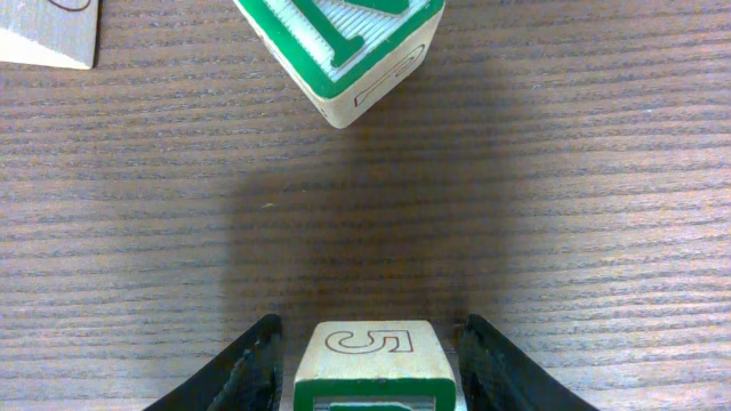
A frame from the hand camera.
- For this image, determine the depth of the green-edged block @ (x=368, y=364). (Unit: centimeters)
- around 7.2 centimetres
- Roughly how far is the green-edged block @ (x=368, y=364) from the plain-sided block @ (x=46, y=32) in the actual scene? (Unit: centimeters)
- around 9.9 centimetres
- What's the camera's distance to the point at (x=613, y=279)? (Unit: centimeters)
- around 9.7 centimetres
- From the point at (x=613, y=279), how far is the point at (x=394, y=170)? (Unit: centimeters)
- around 6.5 centimetres
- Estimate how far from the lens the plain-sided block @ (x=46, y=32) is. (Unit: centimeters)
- around 8.0 centimetres
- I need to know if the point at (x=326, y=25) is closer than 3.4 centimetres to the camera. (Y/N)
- N
